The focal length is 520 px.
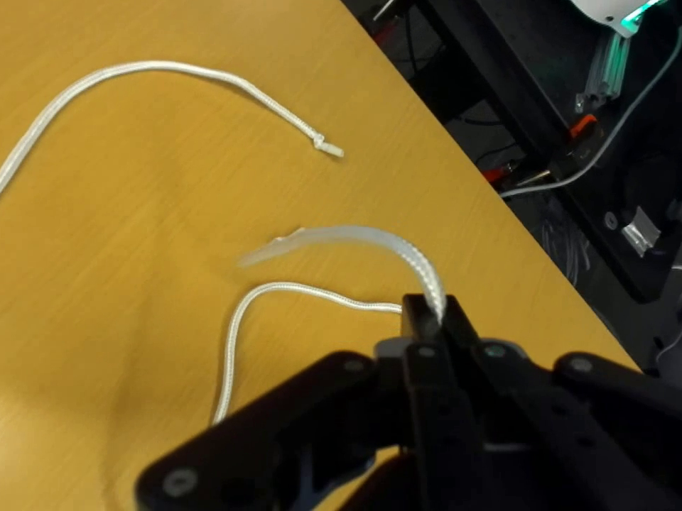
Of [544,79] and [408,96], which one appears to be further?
[544,79]

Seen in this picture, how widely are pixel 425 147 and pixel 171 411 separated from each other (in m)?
0.31

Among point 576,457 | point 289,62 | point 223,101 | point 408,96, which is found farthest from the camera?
point 408,96

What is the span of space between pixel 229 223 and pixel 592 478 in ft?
1.02

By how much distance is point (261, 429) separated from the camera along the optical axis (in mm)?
98

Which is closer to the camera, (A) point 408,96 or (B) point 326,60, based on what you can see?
(B) point 326,60

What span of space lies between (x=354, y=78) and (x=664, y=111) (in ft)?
1.29

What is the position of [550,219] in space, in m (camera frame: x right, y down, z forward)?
(0.230, -0.039, 0.573)

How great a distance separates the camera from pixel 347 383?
11.2cm

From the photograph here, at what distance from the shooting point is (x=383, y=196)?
1.426 ft

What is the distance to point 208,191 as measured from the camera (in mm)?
358

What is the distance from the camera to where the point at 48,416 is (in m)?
0.28

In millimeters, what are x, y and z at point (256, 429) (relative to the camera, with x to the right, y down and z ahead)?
(-16, 33, 98)

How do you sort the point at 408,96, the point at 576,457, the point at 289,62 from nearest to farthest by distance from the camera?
1. the point at 576,457
2. the point at 289,62
3. the point at 408,96

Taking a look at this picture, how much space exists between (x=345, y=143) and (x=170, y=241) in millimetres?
169

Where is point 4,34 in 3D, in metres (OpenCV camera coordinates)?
(-0.205, -0.135, 0.317)

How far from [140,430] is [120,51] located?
24.7cm

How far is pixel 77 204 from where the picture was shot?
31.4 centimetres

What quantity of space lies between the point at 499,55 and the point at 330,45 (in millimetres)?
178

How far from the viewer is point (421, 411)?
96mm

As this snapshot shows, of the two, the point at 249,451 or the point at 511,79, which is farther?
the point at 511,79

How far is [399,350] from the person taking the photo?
13.9 cm

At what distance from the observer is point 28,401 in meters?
0.28
